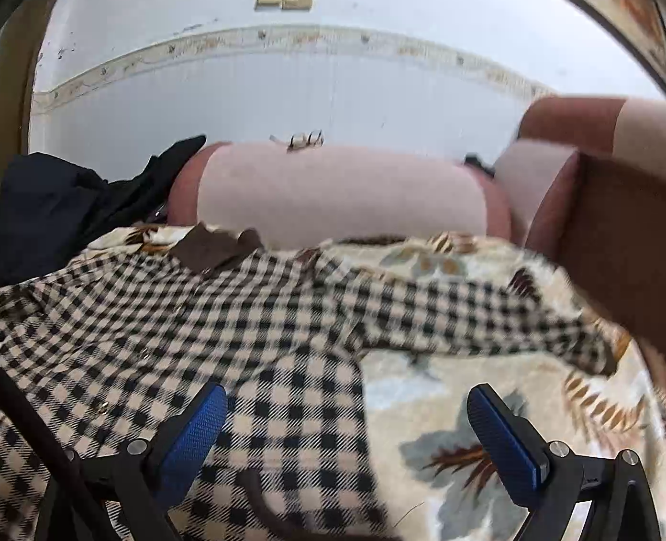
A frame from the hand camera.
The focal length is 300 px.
the surface at <487, 518>/the surface at <492, 95> closer to camera: the surface at <487, 518>
depth at the shirt at pixel <160, 314>: 12.4 inches
the surface at <167, 393>/the surface at <429, 231> farther from lens: the surface at <429, 231>
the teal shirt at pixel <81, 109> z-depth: not in view
